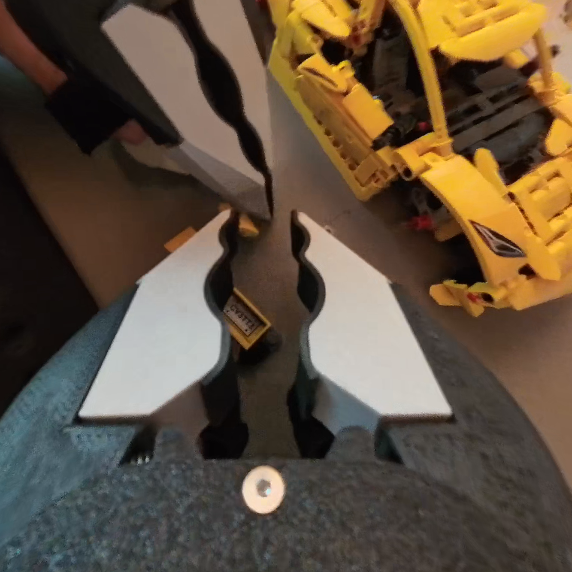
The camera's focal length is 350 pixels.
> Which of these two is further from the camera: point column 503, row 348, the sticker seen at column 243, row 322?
Farther: point column 503, row 348
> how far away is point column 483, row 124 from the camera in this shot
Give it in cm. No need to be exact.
16cm or so.
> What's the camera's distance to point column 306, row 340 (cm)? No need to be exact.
Its depth is about 8cm.
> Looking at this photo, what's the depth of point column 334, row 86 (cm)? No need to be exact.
Point column 334, row 86 sits about 15cm away.
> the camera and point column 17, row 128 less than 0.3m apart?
yes
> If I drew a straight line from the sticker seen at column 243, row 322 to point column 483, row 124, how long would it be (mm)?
~148mm
